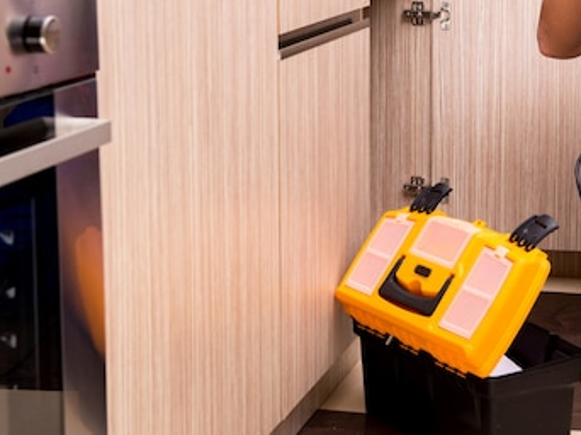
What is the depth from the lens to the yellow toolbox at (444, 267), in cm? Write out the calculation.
Opposite edges: (370, 232), (531, 310)
Actual size across the view ≈ 27.4 cm
Apparent size = √((531 − 370)² + (310 − 232)²) = 179 px
Focal length ≈ 1340 px
Depth = focal length × actual size ÷ apparent size = 1340 × 27.4 ÷ 179 = 205.1 cm
